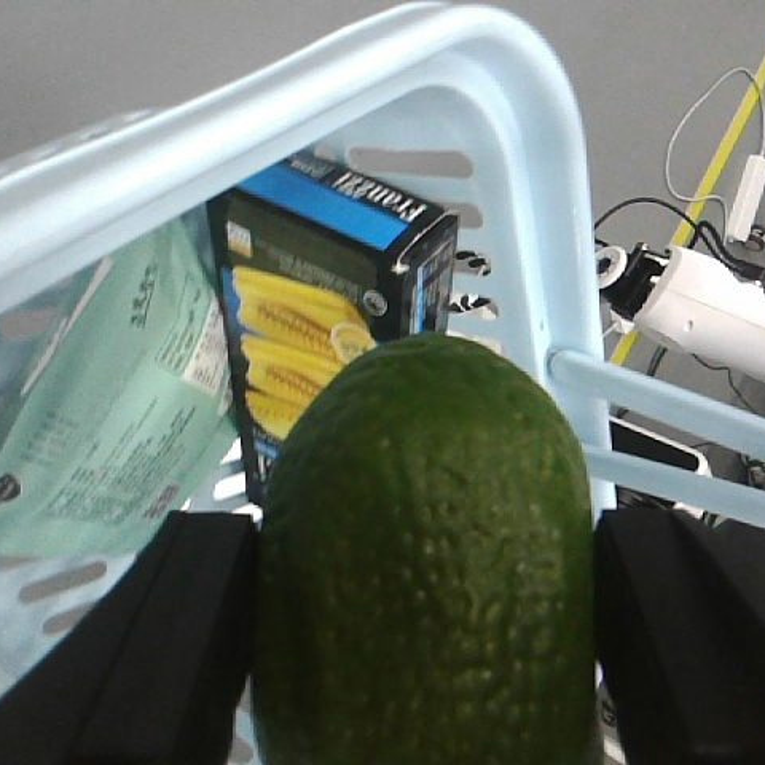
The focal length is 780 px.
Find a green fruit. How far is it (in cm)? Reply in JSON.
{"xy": [424, 580], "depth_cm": 9.4}
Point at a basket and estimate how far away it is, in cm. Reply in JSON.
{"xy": [443, 99], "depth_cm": 23.0}
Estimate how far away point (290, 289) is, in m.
0.28
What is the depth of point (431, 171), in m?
0.26
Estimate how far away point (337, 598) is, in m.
0.10
